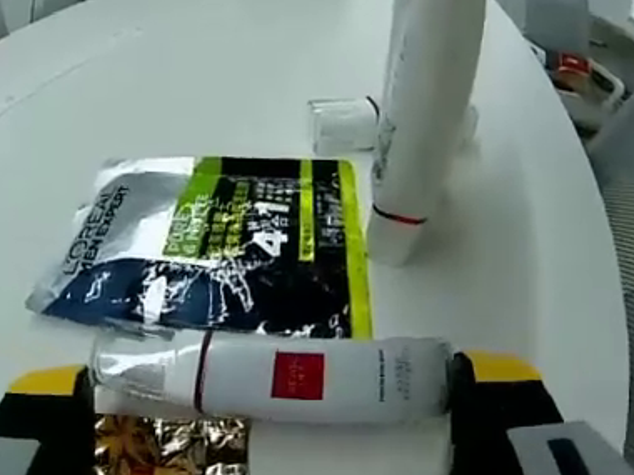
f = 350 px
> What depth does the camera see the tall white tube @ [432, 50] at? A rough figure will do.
9 centimeters
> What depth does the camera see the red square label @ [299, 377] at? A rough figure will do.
10 centimeters
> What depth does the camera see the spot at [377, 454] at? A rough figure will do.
11 centimeters
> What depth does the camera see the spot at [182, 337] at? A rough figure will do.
11 centimeters
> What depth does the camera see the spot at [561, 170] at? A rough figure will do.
23 centimeters
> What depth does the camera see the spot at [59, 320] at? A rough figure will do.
13 centimeters
